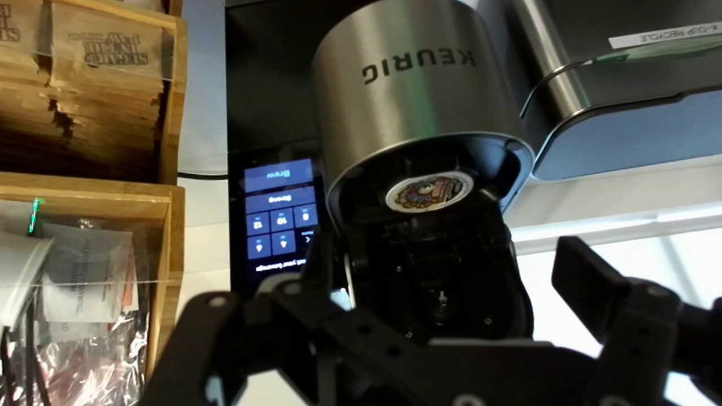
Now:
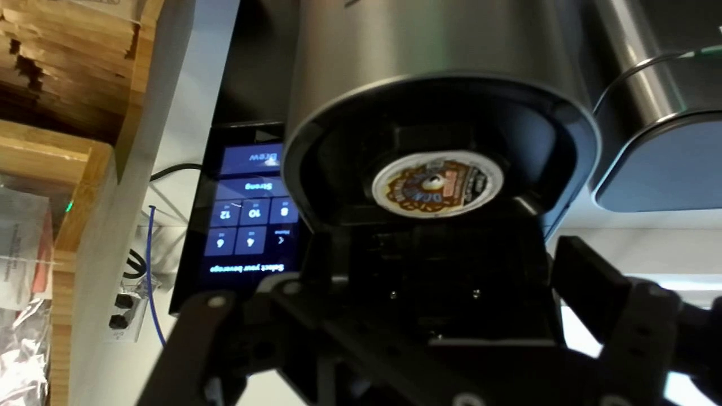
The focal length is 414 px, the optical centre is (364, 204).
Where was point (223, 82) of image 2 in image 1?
[229, 107]
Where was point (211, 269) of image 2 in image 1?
[256, 269]
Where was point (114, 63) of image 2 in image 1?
[140, 109]
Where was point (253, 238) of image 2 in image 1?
[285, 240]
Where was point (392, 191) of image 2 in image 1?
[399, 197]
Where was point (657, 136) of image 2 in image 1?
[572, 126]
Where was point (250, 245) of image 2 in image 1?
[284, 246]
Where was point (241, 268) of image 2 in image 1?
[281, 265]
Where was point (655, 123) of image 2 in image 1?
[570, 116]
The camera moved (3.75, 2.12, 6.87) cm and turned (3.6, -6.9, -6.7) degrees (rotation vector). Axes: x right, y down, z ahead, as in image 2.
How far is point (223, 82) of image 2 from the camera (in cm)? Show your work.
Same point in image 1: (229, 107)
Lens distortion: small
With the camera's turn undone = (229, 107) rotated by (-3.6, 6.9, 6.7) degrees = (294, 125)
Parallax in x = 294 - 223 = 71 px
Pixels from centre = 294 - 364 = -70 px
Depth = (focal length * move right - pixels from centre * move ahead) / parallax = (414 * 3.75 - (-70) * 6.87) / 71 = (1552.5 - (-480.9)) / 71 = 2033.4 / 71 = 28.6 cm
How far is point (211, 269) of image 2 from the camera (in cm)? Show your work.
Same point in image 1: (256, 269)
Lens distortion: small
With the camera's turn undone = (256, 269) rotated by (-3.6, 6.9, 6.7) degrees = (299, 284)
Parallax in x = 299 - 211 = 88 px
Pixels from centre = 299 - 364 = -65 px
Depth = (focal length * move right - pixels from centre * move ahead) / parallax = (414 * 3.75 - (-65) * 6.87) / 88 = (1552.5 - (-446.55)) / 88 = 1999.05 / 88 = 22.7 cm
